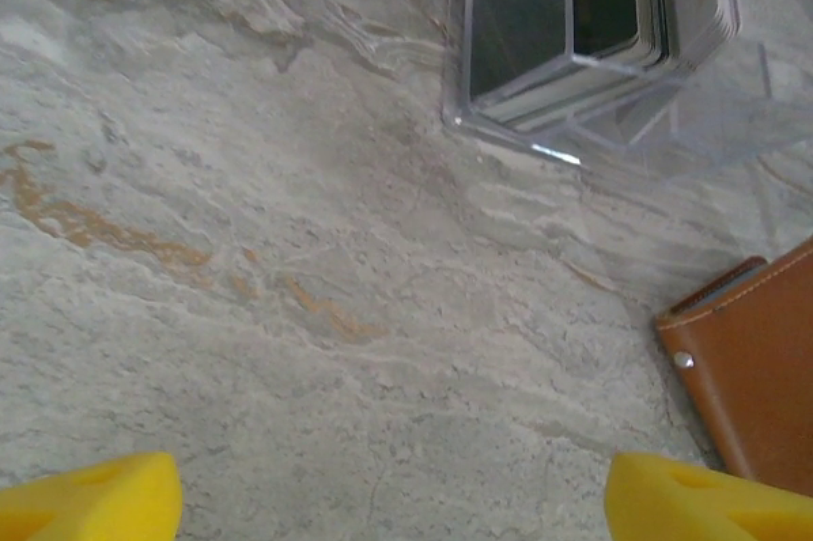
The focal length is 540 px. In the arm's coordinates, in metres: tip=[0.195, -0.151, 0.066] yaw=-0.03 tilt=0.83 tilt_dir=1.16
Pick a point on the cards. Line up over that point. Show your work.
Cards: pixel (677, 23)
Going straight down, the gripper lands at: (314, 472)
Offset right in the picture ≈ 0.089 m
Offset up in the picture ≈ 0.126 m
Picture right, in the arm's axes = (cos(yaw), sin(yaw)) = (cos(-0.03), sin(-0.03)) = (1.000, -0.030)
Picture up, in the arm's axes = (-sin(yaw), cos(yaw)) = (0.030, 1.000)
Move = offset right · picture right + offset up · picture up = 0.089 · (1.000, -0.030) + 0.126 · (0.030, 1.000) = (0.093, 0.123) m
Goal = tip + move = (0.195, -0.151) + (0.093, 0.123) = (0.288, -0.028) m
Length of the move = √(0.093² + 0.123²) = 0.154 m
Lined up already (within 0.02 m)? 0.154 ≥ 0.02, so no
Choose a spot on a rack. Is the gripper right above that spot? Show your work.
Rack: pixel (528, 105)
Going straight down, the gripper lands at: (314, 472)
Offset right in the picture ≈ 0.061 m
Offset up in the picture ≈ 0.114 m
Picture right, in the arm's axes = (cos(yaw), sin(yaw)) = (cos(-0.03), sin(-0.03)) = (1.000, -0.030)
Picture up, in the arm's axes = (-sin(yaw), cos(yaw)) = (0.030, 1.000)
Move = offset right · picture right + offset up · picture up = 0.061 · (1.000, -0.030) + 0.114 · (0.030, 1.000) = (0.064, 0.112) m
Goal = tip + move = (0.195, -0.151) + (0.064, 0.112) = (0.259, -0.039) m
Length of the move = √(0.064² + 0.112²) = 0.129 m
Lined up (within 0.02 m)? 0.129 ≥ 0.02, so no
